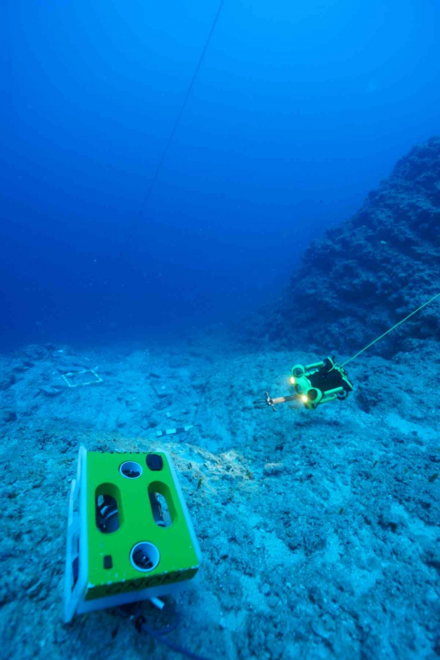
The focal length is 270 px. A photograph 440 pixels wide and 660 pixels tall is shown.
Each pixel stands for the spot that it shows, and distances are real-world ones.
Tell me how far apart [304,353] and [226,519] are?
804 cm

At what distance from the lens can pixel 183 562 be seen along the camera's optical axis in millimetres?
2145

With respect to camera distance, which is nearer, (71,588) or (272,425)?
(71,588)

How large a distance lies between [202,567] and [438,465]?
12.7 feet

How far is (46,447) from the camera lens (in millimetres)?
4602

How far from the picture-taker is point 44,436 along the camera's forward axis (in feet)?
16.1

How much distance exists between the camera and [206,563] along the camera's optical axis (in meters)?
3.01

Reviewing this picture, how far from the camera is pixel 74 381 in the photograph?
1498 cm

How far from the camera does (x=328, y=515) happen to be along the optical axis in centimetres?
362

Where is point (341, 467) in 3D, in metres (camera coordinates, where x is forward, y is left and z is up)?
(4.50, -1.98, -2.25)

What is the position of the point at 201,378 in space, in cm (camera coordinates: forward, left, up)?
(1406, 94, -247)

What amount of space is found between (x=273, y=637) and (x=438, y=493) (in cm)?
285

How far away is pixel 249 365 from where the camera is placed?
10414mm

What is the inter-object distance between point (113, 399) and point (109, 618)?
39.4 feet

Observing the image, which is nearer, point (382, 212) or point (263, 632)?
point (263, 632)

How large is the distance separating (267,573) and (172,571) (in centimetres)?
150

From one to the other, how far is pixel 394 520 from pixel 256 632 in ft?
6.85

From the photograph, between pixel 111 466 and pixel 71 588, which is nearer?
pixel 71 588

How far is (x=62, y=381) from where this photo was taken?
14.8 meters

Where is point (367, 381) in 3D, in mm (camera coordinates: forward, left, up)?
(7293, -3922, -1357)

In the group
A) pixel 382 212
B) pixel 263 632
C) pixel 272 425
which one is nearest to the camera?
pixel 263 632

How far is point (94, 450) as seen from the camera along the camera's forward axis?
4.80 m

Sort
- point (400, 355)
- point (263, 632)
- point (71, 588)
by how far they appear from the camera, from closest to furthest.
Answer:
point (71, 588)
point (263, 632)
point (400, 355)
